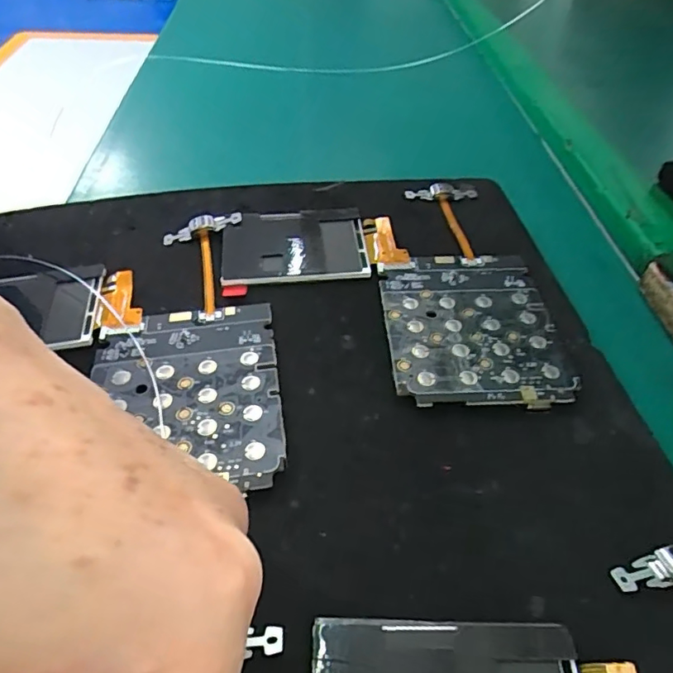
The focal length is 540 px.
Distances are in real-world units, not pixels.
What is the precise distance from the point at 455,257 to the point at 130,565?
7.03 inches

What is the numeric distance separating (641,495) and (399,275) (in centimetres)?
11.4

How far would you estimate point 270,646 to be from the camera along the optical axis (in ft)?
0.42

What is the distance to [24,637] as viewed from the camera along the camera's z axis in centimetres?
7.7

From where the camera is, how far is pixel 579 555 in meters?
0.14

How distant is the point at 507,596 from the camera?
138 mm

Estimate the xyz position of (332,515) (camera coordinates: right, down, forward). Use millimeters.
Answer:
(-1, 51, 154)

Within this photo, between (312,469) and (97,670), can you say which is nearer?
(97,670)

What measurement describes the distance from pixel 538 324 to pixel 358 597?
11.8 centimetres

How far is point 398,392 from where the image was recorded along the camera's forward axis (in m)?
0.18

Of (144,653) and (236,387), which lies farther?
(236,387)

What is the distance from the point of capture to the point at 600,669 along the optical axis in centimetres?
12.2

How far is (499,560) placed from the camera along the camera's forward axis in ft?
0.47

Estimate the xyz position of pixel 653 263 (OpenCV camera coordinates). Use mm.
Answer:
(144, -33, 246)

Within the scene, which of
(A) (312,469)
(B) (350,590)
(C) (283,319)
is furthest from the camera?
(C) (283,319)

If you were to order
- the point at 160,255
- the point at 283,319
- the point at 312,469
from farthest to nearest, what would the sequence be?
the point at 160,255, the point at 283,319, the point at 312,469

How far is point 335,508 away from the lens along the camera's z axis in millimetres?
155

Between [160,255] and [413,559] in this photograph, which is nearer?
[413,559]

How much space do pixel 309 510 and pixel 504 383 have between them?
0.08 meters

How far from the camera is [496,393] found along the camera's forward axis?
0.582 ft

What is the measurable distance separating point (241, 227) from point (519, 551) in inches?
6.55

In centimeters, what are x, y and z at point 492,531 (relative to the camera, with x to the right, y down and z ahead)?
(4.3, 5.4, 15.1)

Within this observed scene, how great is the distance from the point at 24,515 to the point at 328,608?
81mm
